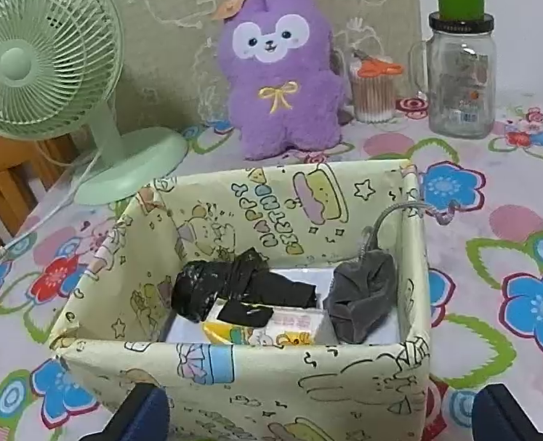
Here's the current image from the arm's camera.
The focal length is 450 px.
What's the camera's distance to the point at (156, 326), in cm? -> 31cm
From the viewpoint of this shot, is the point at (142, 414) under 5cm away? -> no
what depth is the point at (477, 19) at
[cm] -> 40cm
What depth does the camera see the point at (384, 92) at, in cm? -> 52cm
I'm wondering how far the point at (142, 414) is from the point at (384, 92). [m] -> 0.50m
